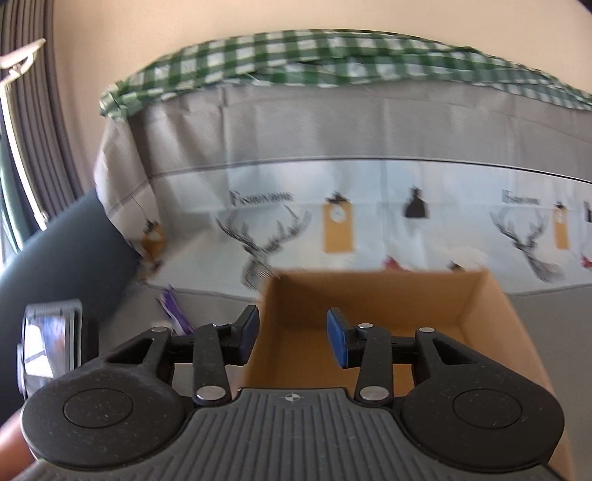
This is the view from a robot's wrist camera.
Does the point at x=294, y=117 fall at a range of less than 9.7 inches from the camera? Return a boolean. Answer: False
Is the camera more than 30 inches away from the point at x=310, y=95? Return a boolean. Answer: False
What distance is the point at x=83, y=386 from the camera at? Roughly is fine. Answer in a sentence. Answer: The point at x=83, y=386 sits about 2 inches away.
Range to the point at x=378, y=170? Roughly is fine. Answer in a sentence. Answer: It's 21 inches away.
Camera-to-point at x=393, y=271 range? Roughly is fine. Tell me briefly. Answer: 12 inches.
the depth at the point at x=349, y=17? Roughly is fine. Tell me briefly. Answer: 19 inches from the camera.
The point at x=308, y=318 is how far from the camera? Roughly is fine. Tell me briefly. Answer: About 14 inches from the camera.
